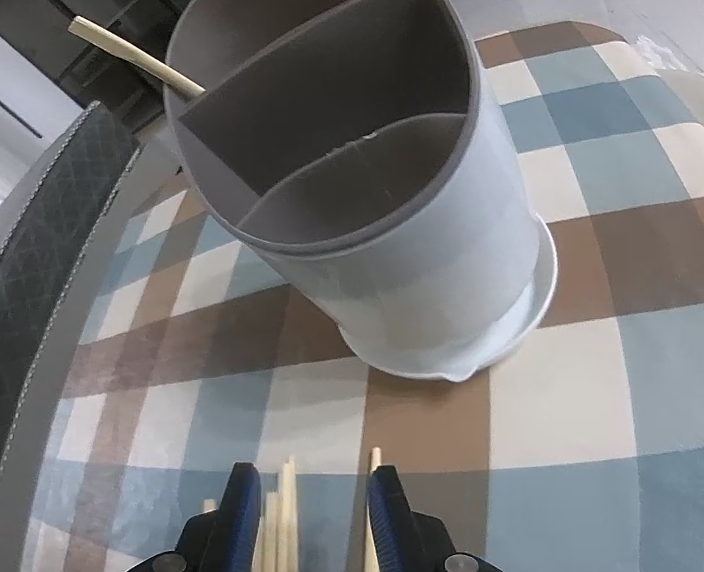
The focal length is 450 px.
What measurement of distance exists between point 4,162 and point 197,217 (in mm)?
2622

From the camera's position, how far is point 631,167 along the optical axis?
0.735 ft

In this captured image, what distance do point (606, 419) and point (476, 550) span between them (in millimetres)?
76

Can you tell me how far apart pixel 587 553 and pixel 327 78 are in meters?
0.20

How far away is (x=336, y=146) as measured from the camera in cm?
17.8

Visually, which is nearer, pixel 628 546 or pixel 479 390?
pixel 628 546

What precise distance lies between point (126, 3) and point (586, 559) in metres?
2.18

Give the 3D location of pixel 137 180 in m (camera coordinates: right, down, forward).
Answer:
(-0.544, -0.290, 1.062)

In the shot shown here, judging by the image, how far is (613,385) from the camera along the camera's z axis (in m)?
0.17

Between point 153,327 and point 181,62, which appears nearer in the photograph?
point 181,62

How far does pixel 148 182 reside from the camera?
109.3 cm

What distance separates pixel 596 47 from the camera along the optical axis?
0.30 meters

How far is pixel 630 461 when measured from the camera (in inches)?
5.73

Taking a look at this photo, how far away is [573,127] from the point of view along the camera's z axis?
0.864 feet

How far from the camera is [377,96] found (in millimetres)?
163

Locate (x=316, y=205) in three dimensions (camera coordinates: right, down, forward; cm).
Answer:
(-1.2, -2.8, 15.3)

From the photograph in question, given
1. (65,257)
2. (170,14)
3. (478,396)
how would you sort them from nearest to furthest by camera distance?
(478,396) → (65,257) → (170,14)

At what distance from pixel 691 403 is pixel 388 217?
0.14 m

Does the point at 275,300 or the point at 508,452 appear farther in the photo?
the point at 275,300

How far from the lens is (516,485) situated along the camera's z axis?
16.3cm

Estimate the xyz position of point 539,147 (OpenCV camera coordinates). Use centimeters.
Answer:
(12.0, -9.3, 26.7)

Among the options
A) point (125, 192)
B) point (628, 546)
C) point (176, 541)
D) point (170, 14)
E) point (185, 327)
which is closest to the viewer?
point (628, 546)

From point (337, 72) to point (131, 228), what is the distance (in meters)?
0.46
